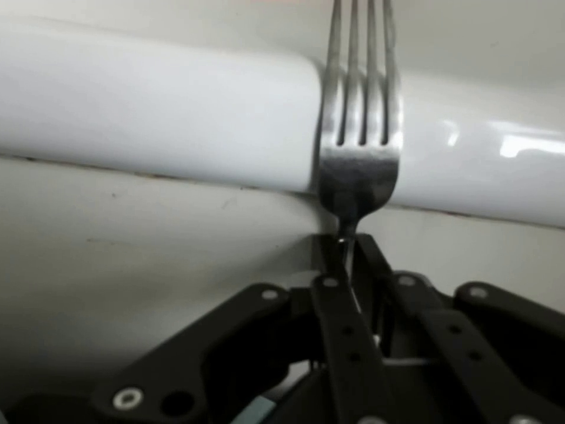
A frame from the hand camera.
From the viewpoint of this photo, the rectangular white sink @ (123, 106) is 134 mm away.
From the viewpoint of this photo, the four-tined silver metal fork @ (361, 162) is 138 mm away.
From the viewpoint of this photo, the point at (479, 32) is 147 mm away.
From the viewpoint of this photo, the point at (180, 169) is 145 mm away.
